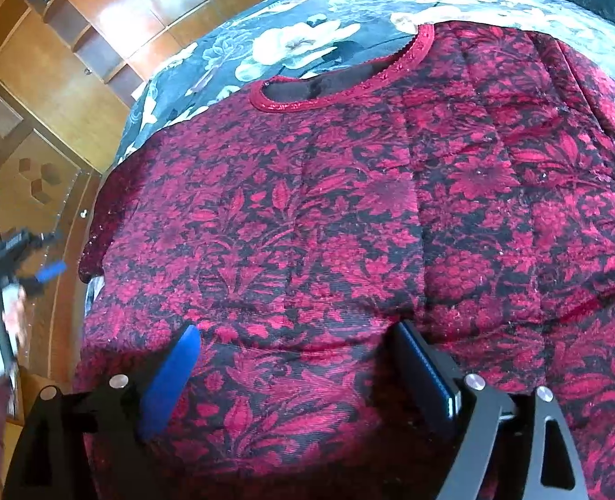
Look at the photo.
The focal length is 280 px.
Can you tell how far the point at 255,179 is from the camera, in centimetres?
15.5 centimetres
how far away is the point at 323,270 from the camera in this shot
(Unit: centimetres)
11.1 centimetres
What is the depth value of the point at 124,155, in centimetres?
38.0 centimetres
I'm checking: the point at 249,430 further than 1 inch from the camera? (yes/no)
yes
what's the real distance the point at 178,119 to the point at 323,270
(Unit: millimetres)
341 millimetres
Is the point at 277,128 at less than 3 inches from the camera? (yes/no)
no
